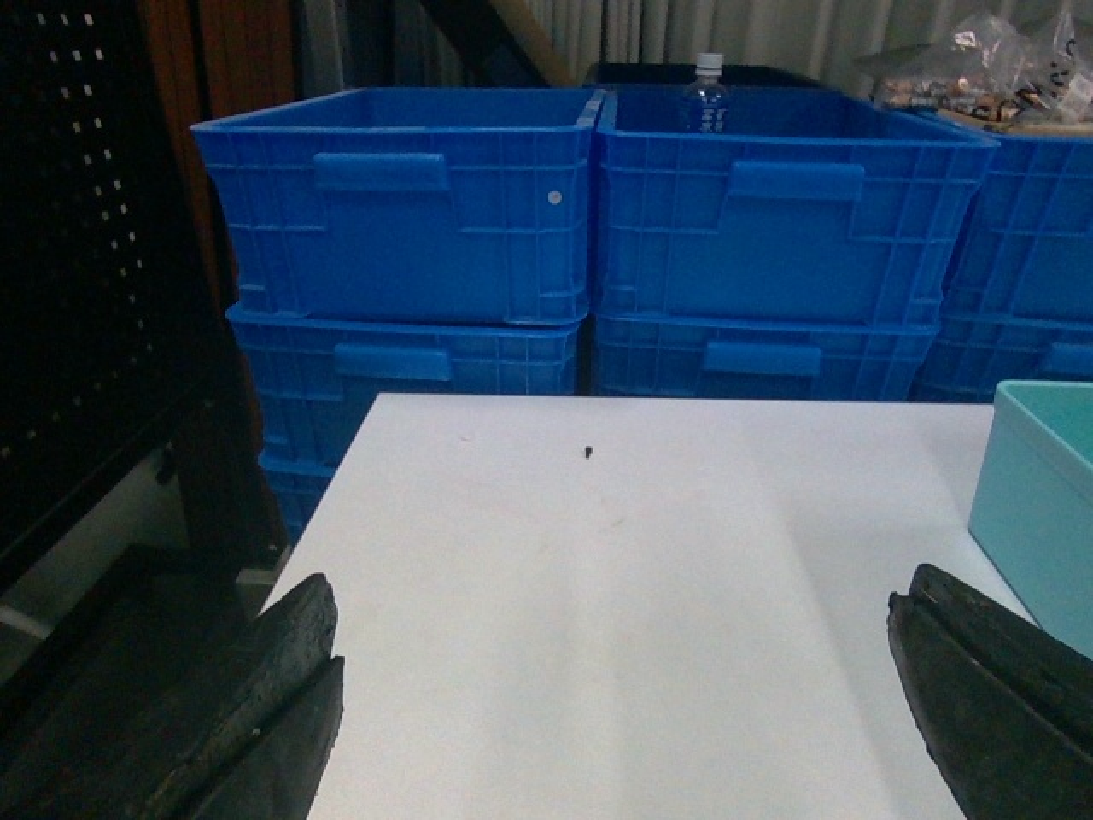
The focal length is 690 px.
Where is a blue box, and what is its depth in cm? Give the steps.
Pixel: (378, 204)
Edges: (222, 206), (586, 206)
Apparent size = 586 − 222 = 364 px
True size ≈ 29.9 cm
Distance from the camera = focal length × true size ÷ apparent size = 690 × 29.9 ÷ 364 = 56.7 cm
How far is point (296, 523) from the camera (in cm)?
71.7
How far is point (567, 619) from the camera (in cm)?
38.5
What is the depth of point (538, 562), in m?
0.425
